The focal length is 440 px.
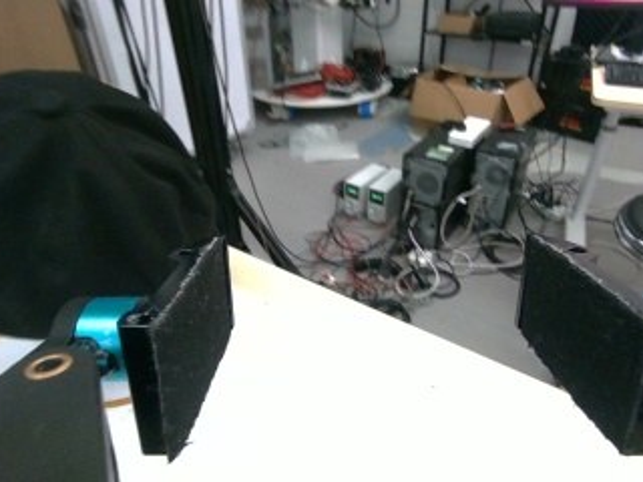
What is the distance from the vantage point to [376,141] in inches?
98.97

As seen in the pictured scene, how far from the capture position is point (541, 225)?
1724 mm

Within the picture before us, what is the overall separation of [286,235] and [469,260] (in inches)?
27.85

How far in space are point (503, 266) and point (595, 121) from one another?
52.51 inches

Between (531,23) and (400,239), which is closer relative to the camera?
(400,239)

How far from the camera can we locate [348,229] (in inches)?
69.02

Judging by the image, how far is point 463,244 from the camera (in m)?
1.642

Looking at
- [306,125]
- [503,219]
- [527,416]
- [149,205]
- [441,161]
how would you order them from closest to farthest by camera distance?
[149,205] < [527,416] < [441,161] < [503,219] < [306,125]

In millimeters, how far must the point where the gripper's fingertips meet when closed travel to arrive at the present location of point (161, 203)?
239

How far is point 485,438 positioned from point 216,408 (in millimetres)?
225

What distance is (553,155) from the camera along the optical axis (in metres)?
2.235

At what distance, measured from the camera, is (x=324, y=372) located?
1.331 ft

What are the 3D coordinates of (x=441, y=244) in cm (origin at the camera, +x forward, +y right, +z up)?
(161.6, 44.5, -1.1)

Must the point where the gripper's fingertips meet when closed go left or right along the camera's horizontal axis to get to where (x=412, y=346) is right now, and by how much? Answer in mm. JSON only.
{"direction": "right", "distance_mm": 81}

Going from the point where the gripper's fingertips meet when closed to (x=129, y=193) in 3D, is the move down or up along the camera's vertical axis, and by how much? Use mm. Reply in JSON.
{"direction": "up", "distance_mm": 38}

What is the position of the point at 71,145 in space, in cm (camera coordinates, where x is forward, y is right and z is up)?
(27.6, -15.7, 6.0)

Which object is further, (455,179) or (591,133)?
(591,133)

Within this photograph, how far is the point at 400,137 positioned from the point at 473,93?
47.2 cm

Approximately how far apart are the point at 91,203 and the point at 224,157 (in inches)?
45.59

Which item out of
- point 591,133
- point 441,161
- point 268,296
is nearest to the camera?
point 268,296

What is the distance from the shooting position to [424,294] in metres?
1.413

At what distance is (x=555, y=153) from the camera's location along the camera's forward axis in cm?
227.1

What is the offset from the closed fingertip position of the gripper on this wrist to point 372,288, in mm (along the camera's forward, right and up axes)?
(1345, 161, -151)

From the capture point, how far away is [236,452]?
34.5 cm

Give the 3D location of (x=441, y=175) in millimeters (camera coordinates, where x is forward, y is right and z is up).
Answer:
(1454, 401, 218)

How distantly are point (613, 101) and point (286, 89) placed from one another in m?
2.071

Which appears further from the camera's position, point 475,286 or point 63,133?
point 475,286
